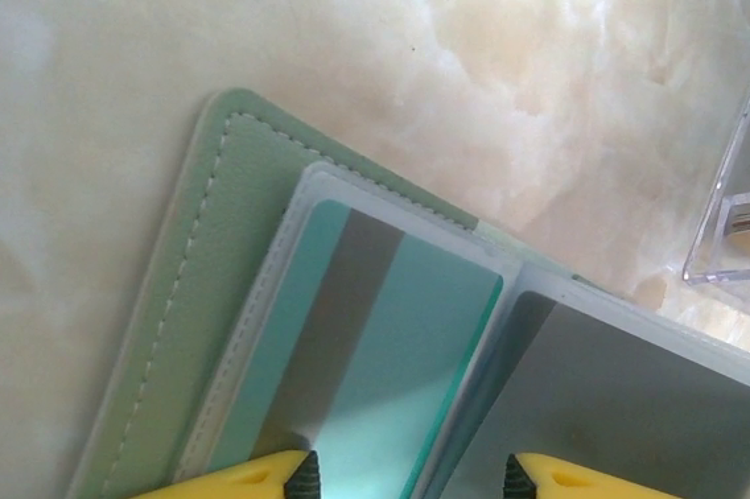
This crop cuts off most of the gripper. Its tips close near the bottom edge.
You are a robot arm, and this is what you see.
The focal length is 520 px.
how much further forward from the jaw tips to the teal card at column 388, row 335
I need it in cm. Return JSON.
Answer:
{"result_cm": 1.6}
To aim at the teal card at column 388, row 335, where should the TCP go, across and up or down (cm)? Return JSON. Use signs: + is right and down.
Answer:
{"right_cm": -0.4, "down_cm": -2.0}
